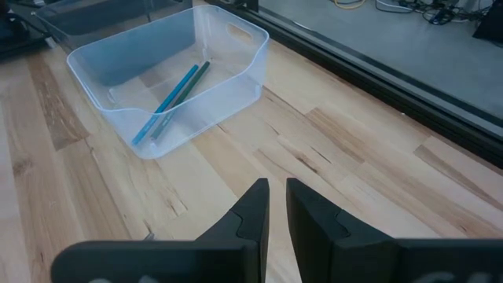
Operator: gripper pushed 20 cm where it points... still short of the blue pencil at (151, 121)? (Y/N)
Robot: N
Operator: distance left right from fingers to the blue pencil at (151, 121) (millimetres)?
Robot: 107 mm to the left
